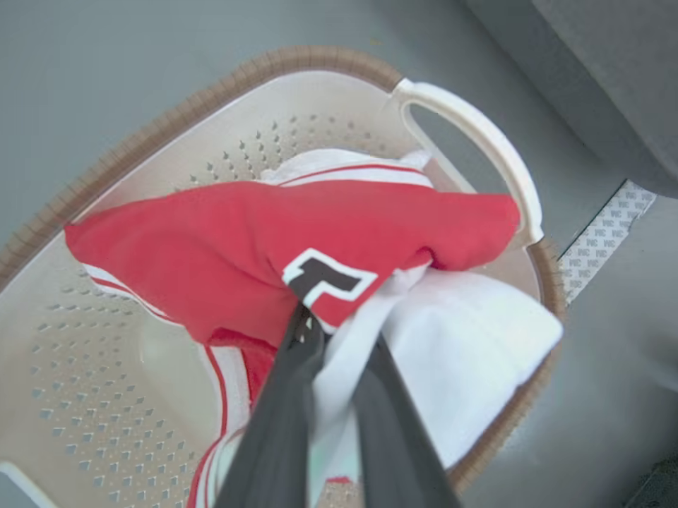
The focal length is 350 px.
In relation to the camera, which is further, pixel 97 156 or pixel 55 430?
pixel 97 156

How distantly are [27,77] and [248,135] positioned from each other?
0.266m

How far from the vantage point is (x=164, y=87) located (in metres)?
0.325

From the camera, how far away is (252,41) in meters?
0.343

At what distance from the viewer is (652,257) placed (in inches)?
15.42

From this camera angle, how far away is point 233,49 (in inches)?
13.35

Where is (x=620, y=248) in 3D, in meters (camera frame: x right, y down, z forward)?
(0.313, -0.006, 0.387)

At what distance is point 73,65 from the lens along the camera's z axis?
0.313m

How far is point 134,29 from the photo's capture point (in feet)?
1.070

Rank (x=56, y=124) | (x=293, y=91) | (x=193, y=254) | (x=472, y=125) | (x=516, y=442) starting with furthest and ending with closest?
(x=516, y=442) > (x=56, y=124) > (x=293, y=91) > (x=472, y=125) > (x=193, y=254)

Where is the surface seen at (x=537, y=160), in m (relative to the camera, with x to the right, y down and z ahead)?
(0.214, -0.101, 0.380)

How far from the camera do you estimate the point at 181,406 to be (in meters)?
0.289

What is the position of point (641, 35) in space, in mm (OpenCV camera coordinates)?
(198, -143, 226)

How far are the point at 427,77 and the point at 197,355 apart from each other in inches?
14.05

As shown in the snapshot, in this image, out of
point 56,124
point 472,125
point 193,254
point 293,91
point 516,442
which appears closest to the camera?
point 193,254

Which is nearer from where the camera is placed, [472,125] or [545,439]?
[472,125]

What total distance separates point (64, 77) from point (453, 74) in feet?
1.267

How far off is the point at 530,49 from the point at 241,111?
268 mm

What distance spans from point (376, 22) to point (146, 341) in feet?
1.265

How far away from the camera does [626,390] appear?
0.372m

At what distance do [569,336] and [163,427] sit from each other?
0.405 meters

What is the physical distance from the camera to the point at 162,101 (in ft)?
1.059

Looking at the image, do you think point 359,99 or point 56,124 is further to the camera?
point 56,124
